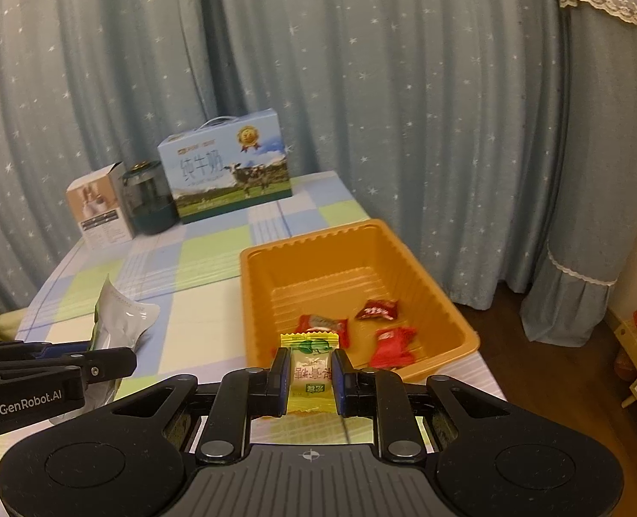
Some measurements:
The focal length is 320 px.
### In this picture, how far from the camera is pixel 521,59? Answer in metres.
0.738 m

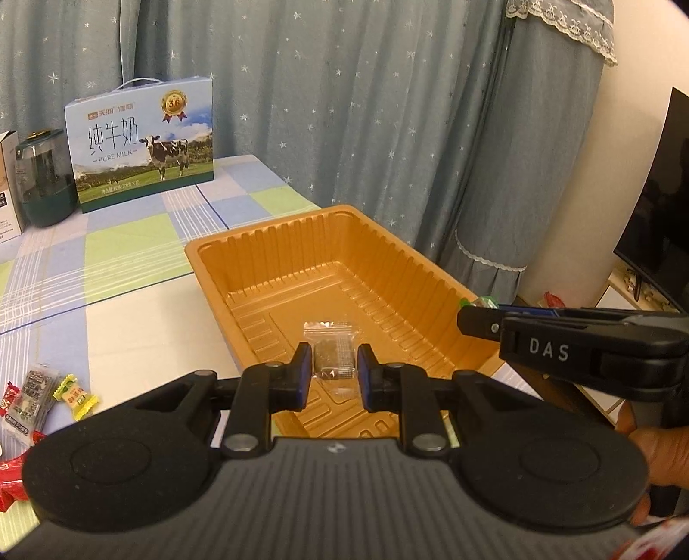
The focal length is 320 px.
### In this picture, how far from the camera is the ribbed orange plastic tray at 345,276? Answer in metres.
0.397 m

